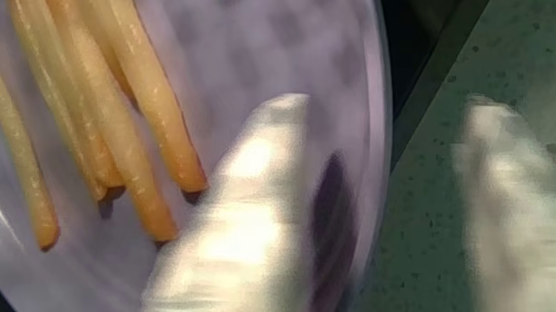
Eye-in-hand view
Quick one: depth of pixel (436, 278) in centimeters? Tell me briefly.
It's 20.0 cm away.
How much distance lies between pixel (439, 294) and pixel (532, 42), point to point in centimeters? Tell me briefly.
The distance is about 9.1 cm.
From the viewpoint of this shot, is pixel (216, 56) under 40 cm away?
Yes.
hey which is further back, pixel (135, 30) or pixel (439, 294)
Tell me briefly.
The more distant is pixel (439, 294).
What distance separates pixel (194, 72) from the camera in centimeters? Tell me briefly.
I'd estimate 16.1 cm.
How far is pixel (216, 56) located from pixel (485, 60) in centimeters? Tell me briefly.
That's roughly 8.8 cm.
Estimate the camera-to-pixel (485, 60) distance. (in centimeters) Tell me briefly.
Pixel (485, 60) sits about 18.3 cm away.
